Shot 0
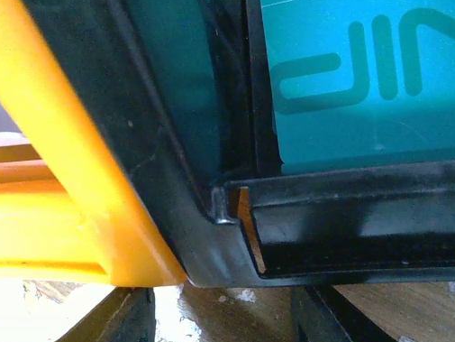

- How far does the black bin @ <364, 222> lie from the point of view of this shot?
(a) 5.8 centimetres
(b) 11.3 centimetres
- a
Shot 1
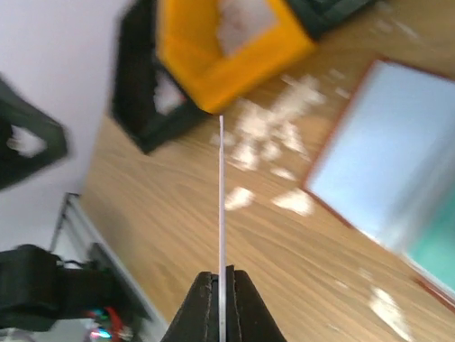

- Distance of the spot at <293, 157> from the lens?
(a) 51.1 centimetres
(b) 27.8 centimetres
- b
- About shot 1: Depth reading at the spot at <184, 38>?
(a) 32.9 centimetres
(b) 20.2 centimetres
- a
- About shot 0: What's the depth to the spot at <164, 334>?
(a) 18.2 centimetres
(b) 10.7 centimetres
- b
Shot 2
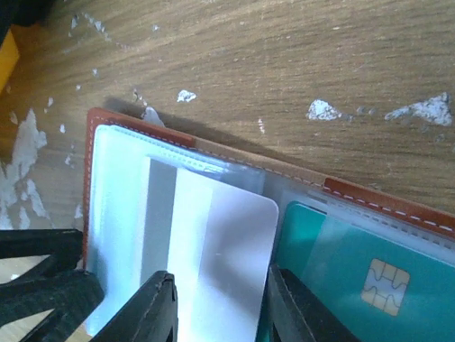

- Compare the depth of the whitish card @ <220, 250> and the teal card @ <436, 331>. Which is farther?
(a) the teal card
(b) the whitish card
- b
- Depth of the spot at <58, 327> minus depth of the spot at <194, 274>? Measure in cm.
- 2.2 centimetres
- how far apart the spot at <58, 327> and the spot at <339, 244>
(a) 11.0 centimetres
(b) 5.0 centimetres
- a
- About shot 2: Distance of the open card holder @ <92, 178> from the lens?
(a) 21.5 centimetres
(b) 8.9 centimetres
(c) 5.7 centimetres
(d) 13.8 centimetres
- d
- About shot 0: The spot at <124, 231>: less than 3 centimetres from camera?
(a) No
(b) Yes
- a
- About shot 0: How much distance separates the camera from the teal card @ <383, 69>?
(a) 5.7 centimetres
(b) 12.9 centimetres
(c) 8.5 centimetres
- c
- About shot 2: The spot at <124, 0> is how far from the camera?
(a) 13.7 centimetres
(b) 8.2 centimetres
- a
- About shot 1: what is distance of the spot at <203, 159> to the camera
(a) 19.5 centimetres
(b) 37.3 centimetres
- b
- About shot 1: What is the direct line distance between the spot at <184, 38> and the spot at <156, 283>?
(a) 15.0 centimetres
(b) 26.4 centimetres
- b
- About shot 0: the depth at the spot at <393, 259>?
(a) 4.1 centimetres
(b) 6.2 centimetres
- b
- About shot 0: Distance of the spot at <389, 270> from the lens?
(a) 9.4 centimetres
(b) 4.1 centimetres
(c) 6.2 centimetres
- c
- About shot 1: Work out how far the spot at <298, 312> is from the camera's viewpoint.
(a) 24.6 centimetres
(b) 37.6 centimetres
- a
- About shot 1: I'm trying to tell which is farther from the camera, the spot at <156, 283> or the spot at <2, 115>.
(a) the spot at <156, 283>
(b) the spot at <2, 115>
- a
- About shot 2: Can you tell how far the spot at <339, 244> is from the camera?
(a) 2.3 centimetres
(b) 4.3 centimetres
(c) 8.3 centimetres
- c
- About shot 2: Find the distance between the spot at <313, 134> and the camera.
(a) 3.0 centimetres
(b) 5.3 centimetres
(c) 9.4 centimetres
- c
